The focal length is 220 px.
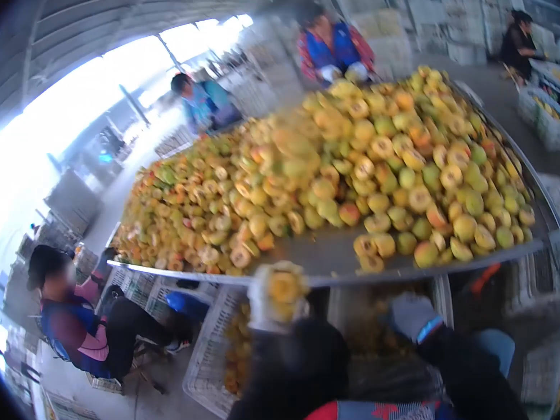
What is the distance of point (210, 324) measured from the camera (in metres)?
0.749

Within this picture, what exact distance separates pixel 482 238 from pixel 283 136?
60.2cm

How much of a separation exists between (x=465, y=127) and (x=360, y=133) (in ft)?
1.322

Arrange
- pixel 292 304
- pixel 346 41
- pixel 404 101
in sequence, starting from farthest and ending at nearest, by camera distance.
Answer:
pixel 346 41 > pixel 404 101 > pixel 292 304

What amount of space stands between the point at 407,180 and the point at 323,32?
3.604 feet

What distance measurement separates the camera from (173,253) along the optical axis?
0.799 metres

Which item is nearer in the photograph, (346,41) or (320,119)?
(320,119)

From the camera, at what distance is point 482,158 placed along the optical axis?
0.403m

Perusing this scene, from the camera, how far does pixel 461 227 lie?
1.272 ft

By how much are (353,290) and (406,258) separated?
0.385 metres

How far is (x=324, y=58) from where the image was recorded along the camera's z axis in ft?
3.619

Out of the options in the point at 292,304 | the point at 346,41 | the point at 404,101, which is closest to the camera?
the point at 292,304

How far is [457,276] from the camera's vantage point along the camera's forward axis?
1.827ft

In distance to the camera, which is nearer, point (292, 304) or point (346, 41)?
point (292, 304)

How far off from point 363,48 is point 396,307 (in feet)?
4.523

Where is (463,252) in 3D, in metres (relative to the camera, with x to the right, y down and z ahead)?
(0.382, 0.093, 0.338)

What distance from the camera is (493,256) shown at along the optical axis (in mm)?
318

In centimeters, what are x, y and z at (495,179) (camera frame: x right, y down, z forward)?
(59.6, -8.1, 38.6)

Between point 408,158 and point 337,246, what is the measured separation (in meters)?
0.316

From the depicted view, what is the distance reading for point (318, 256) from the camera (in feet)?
2.049

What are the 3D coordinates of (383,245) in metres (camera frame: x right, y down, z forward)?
(0.245, 0.085, 0.480)

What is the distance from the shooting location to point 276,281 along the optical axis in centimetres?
40.8
